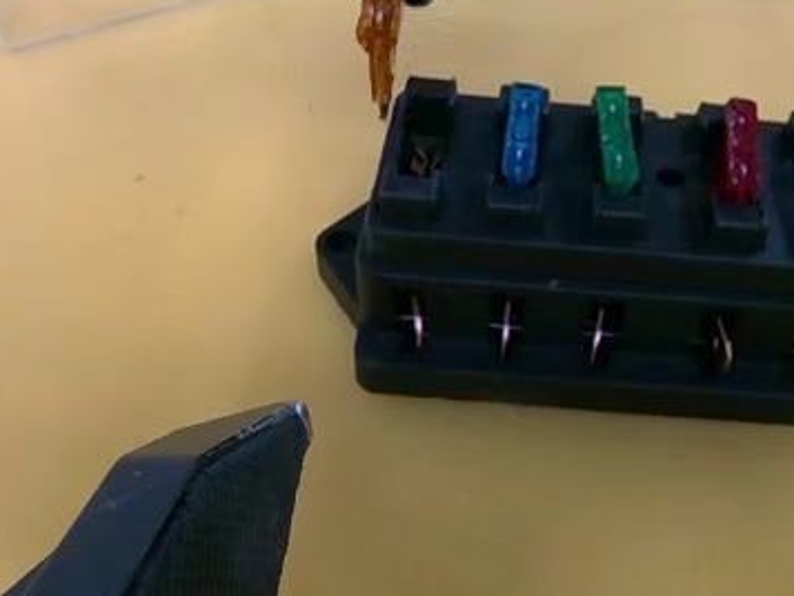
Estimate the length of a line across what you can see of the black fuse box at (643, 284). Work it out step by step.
Physical span ~ 4.9 cm
Opposite edges: (633, 411), (658, 116)
Span in the image = sqrt((658 - 633)**2 + (411 - 116)**2) = 296 px
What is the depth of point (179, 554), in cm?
6.8
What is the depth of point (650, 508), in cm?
13.3
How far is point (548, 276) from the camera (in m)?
0.132
